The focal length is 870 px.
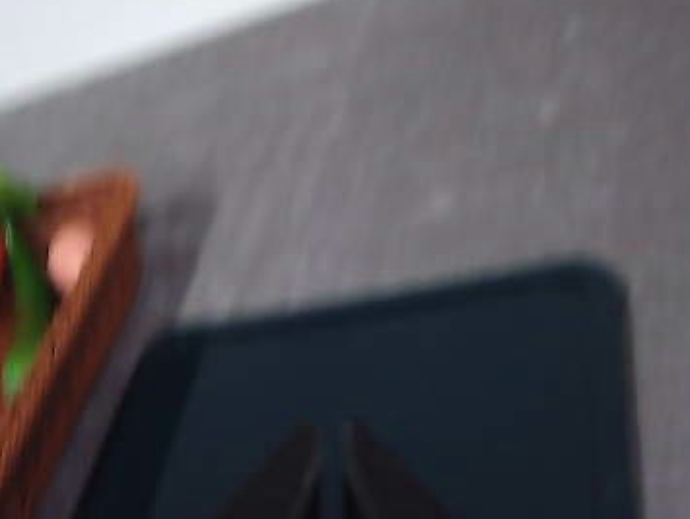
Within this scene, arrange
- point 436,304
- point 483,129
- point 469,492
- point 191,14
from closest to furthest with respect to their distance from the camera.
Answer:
point 469,492
point 436,304
point 483,129
point 191,14

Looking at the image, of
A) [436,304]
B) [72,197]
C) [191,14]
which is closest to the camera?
[436,304]

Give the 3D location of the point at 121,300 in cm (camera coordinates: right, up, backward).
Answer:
(-13.4, -2.5, -52.4)

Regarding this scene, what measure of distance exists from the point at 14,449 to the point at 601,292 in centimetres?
27.9

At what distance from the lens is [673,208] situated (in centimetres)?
41.5

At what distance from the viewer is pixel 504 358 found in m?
0.390

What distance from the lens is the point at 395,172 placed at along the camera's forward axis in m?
0.529

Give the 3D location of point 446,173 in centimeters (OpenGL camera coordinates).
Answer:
(5.8, 5.0, -50.6)

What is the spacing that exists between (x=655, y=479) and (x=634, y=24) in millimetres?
308

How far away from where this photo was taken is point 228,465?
415 mm

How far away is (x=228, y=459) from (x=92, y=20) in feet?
1.867

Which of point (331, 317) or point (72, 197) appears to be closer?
point (331, 317)

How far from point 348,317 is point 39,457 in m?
0.171

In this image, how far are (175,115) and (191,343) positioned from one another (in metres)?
0.288

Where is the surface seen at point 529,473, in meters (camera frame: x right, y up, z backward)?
(0.072, -0.083, -0.346)

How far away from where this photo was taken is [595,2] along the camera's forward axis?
22.23 inches

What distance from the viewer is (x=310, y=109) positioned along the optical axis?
0.630 metres

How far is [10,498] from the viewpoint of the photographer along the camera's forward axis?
41.5 cm

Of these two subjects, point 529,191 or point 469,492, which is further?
point 529,191

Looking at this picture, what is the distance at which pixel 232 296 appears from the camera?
1.671ft

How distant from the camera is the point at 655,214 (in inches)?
16.40

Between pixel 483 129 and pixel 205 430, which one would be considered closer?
pixel 205 430

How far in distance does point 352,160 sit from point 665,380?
10.37 inches
